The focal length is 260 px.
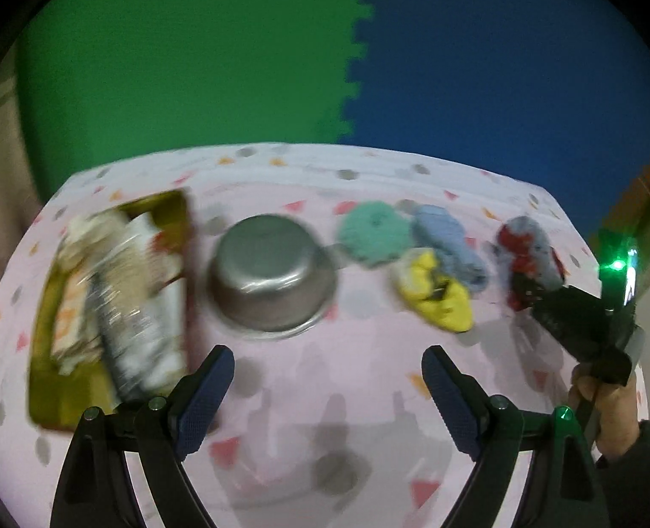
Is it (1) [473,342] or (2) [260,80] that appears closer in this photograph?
(1) [473,342]

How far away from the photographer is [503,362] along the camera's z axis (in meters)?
0.196

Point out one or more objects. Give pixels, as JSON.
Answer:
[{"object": "gold tray", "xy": [49, 370]}]

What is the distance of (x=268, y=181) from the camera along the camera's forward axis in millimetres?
340

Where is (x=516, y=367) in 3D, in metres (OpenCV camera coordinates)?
(0.187, 0.099, 0.191)

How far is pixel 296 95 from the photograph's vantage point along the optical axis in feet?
1.211

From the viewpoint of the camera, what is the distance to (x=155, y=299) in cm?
16.2

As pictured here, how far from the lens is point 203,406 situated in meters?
0.074

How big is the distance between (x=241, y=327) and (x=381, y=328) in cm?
11.6

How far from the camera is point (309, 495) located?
0.120 meters

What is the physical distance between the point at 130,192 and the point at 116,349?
29.7 centimetres

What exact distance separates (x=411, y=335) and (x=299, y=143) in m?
0.374

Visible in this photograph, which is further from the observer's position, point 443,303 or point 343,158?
point 343,158

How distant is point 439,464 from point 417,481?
0.022 metres

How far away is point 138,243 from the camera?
0.602ft

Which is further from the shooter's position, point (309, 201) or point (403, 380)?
point (309, 201)

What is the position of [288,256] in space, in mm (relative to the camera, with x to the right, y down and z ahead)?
(-28, -6, 203)

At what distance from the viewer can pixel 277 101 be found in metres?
0.373
